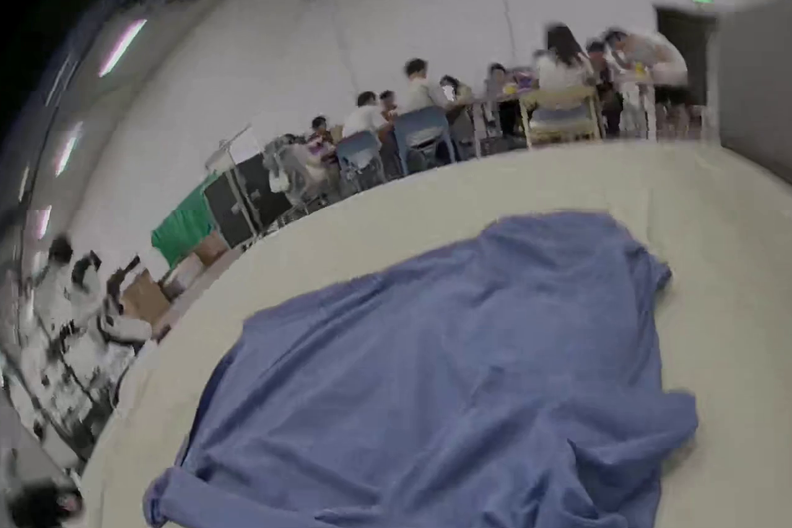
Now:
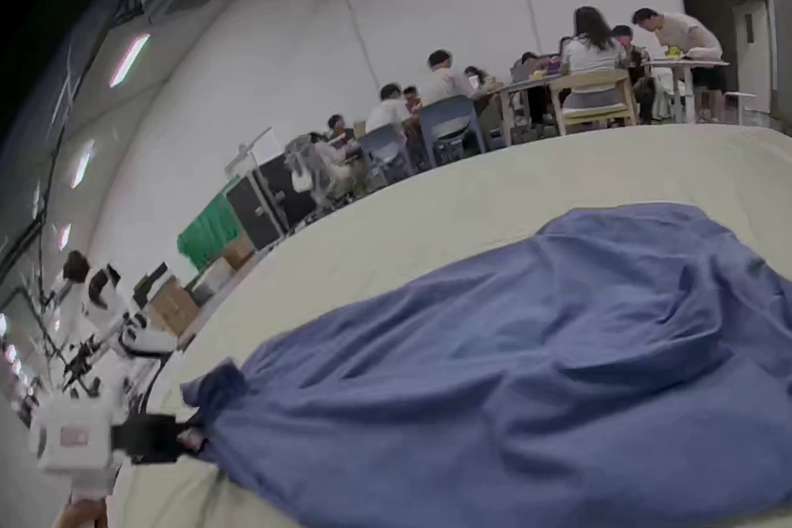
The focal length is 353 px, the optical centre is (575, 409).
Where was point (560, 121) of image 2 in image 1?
[527, 134]
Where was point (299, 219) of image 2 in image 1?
[272, 219]
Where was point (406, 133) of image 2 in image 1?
[381, 139]
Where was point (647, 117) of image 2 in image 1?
[614, 130]
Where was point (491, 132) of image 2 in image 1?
[462, 142]
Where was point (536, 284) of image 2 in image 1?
[472, 269]
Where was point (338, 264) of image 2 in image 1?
[319, 257]
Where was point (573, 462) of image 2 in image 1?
[481, 370]
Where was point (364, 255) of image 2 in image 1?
[343, 250]
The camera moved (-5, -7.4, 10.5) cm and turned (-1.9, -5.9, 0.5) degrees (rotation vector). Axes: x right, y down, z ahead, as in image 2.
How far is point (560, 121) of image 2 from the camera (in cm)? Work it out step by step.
Same point in image 1: (527, 134)
Lens distortion: too large to triangulate
Estimated depth ≈ 199.8 cm
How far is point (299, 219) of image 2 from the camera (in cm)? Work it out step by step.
Same point in image 1: (272, 219)
Lens distortion: too large to triangulate
Estimated depth ≈ 358.8 cm
